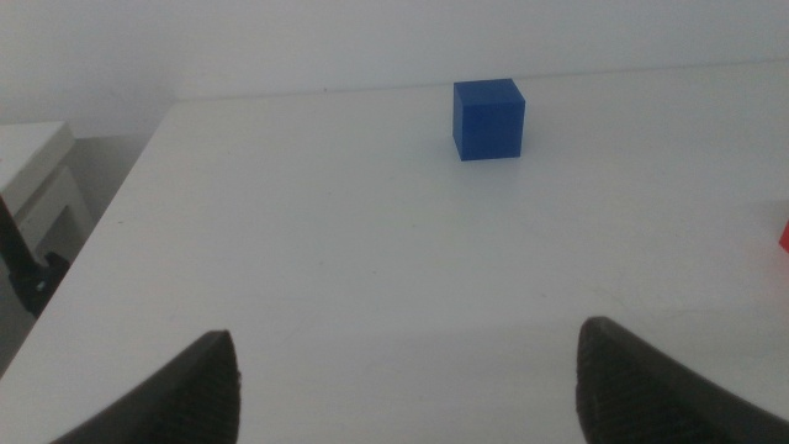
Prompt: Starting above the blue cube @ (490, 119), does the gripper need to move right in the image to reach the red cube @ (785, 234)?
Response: Yes

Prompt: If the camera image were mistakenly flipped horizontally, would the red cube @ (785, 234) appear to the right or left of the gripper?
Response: Left

